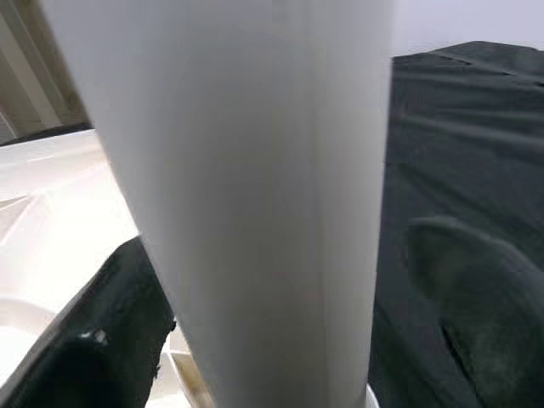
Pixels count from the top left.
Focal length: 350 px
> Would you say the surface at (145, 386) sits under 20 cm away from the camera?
Yep.
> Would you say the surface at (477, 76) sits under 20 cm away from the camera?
Nope.
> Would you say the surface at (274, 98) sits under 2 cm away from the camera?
Nope.
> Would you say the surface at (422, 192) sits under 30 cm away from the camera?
Yep.
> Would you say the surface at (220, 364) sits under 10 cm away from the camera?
Yep.
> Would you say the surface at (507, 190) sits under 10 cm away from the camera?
Nope.
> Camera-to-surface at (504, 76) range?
Roughly 39.5 cm.
